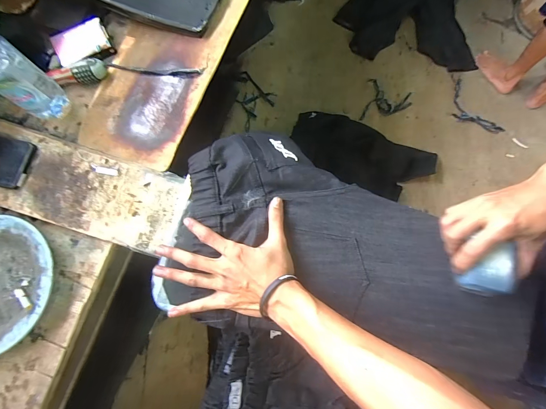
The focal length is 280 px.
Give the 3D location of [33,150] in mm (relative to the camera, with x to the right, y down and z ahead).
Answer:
(-382, -87, 445)

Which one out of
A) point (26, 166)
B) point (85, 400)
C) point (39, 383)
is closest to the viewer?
point (39, 383)

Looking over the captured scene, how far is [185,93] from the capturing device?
0.481m

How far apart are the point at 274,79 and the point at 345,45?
0.403 m

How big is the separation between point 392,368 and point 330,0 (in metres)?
1.724

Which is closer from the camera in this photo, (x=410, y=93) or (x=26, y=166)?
(x=26, y=166)

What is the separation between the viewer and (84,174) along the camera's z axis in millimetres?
438

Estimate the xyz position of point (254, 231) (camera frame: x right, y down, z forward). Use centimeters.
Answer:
(-2.6, 3.9, 39.3)

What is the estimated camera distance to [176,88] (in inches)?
19.15

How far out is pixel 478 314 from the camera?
377 millimetres

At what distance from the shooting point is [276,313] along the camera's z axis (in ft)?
1.100

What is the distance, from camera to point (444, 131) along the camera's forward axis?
51.60 inches

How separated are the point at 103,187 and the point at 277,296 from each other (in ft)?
1.037

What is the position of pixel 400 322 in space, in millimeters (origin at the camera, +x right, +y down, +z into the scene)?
(173, 160, 377)

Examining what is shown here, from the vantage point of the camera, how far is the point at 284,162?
42.7 cm

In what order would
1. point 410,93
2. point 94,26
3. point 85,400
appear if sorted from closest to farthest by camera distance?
point 94,26 → point 85,400 → point 410,93

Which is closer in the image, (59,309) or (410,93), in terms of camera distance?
(59,309)

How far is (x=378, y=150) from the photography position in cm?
125.8

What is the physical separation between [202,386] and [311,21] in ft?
5.739

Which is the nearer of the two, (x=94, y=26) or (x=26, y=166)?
(x=26, y=166)

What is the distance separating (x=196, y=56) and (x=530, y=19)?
170.0 centimetres

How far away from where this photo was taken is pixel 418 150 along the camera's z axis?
128.2cm

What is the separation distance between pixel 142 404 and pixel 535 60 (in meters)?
2.146
